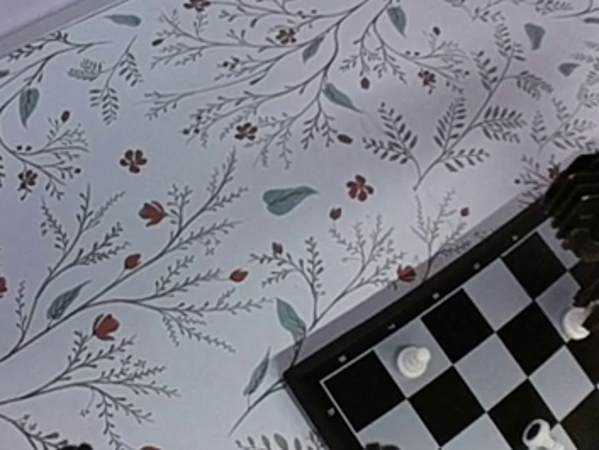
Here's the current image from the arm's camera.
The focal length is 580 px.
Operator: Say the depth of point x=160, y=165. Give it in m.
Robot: 0.35
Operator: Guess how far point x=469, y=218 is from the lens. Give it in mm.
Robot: 353
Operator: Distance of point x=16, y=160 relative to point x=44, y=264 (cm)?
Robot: 8
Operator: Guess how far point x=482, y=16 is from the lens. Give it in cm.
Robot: 43
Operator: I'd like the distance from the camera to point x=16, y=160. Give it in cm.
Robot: 34
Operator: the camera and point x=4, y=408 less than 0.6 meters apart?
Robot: yes
